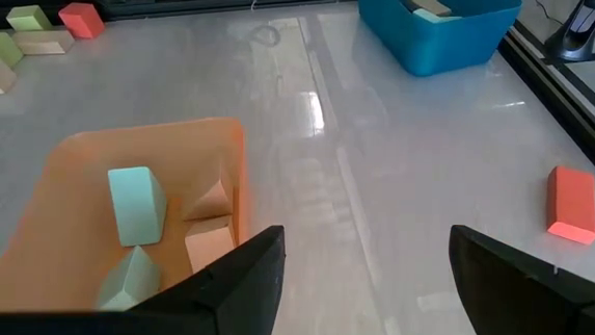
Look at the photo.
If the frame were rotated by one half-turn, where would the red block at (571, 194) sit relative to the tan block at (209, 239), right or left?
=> left
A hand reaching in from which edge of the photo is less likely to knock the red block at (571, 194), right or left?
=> left
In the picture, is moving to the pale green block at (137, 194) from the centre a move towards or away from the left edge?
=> towards
